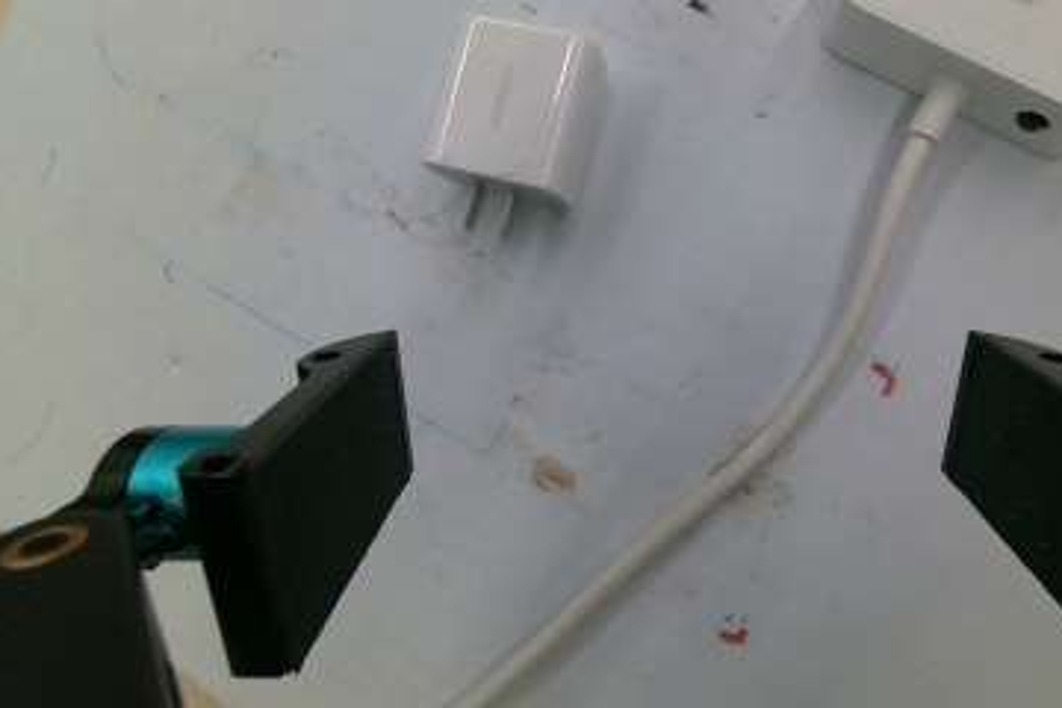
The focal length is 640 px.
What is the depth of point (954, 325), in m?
0.198
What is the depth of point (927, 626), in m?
0.200
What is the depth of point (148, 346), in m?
0.241
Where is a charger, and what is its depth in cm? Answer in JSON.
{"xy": [520, 92], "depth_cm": 19.1}
